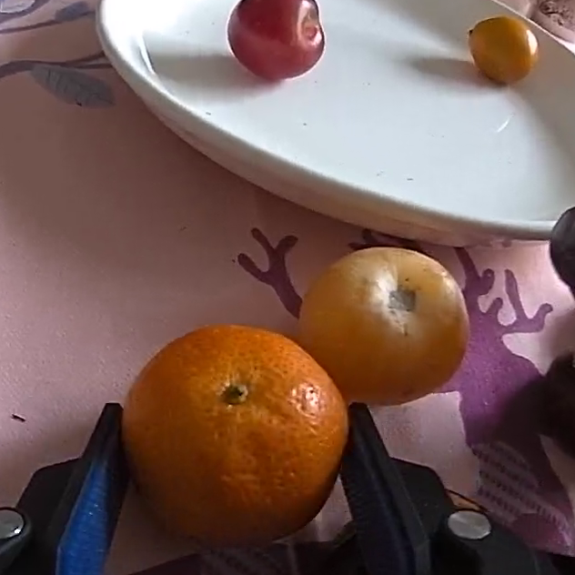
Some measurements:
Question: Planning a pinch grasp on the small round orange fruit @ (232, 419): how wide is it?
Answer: around 4.3cm

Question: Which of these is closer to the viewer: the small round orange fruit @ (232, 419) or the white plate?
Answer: the small round orange fruit

